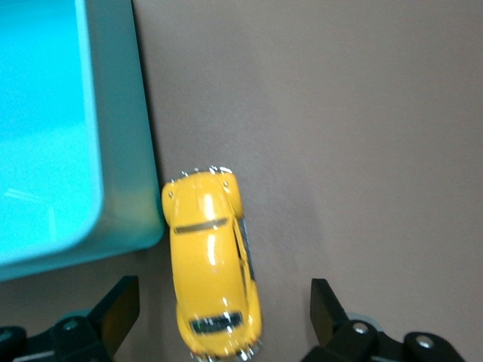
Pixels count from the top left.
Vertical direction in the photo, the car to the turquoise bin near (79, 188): up.
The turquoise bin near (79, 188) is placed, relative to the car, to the left in this shot.
